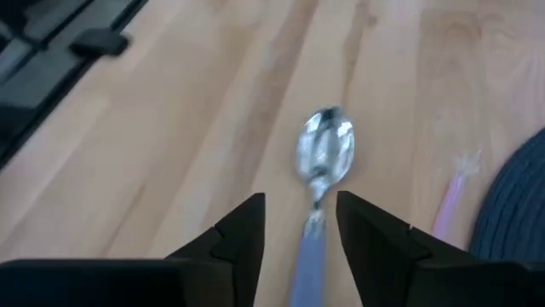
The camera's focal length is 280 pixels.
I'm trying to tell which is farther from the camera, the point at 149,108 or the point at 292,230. The point at 149,108
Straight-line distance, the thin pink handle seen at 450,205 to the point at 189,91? ~19.2 cm
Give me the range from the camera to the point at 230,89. ~21.2 cm
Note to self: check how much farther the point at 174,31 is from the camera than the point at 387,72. ~5.2 cm
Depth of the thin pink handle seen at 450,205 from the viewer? ~15.2 cm
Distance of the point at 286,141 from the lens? ~18.4 cm
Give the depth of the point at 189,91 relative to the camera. ~21.5 cm
